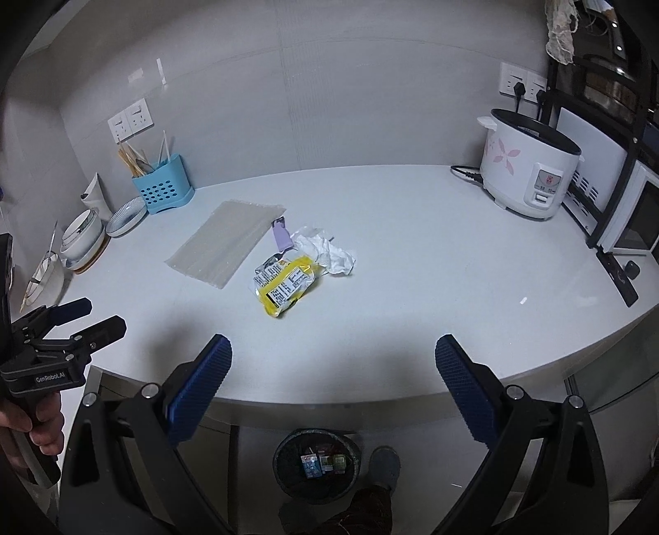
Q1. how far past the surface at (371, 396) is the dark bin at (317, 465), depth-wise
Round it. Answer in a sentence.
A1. In this image, the dark bin at (317, 465) is behind the surface at (371, 396) by roughly 51cm.

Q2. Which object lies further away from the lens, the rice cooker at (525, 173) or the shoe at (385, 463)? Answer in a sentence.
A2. Comparing the rice cooker at (525, 173) with the shoe at (385, 463), the object at greater depth is the shoe.

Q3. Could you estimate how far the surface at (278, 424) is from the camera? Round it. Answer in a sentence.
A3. Looking through the camera, the surface at (278, 424) is about 64cm away.

